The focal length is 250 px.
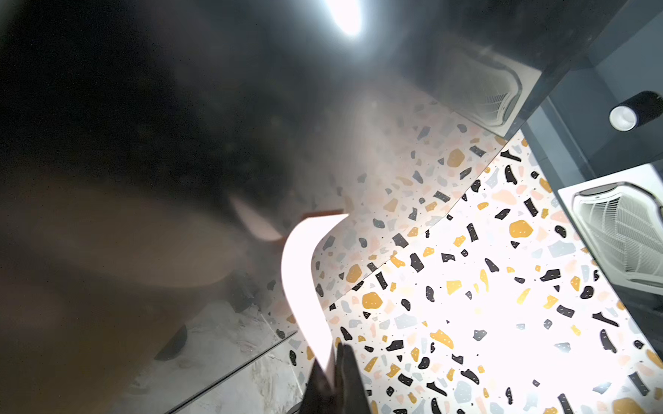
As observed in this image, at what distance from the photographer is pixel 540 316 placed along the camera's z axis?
0.670 metres

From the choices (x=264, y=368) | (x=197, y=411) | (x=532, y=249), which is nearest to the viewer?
(x=197, y=411)

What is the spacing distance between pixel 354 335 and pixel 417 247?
1.063 feet

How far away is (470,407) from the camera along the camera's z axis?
27.19 inches

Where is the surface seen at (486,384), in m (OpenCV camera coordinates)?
(0.444, 0.474, 0.686)

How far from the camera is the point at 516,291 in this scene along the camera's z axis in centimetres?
68.9

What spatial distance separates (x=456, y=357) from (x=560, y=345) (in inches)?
10.65

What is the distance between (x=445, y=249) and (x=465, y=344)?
0.262 metres

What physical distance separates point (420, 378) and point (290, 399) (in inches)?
15.02

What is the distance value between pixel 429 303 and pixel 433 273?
8.5cm

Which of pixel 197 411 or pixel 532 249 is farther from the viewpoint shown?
pixel 532 249

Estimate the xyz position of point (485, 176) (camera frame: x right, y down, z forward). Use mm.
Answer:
(460, -84, 735)

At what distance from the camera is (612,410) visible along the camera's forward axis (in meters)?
0.612

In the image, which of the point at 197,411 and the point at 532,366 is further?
the point at 532,366

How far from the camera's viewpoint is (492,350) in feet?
2.262

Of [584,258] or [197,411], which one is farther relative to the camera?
[584,258]

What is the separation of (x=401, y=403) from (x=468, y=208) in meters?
0.579

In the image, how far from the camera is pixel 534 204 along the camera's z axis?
2.303ft

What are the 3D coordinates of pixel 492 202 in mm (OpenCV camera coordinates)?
(476, -11, 724)

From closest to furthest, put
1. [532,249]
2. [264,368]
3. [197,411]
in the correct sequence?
[197,411] → [264,368] → [532,249]

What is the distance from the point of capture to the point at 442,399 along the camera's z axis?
706 millimetres

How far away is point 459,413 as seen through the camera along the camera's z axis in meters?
0.697

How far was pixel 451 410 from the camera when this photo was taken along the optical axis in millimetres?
700
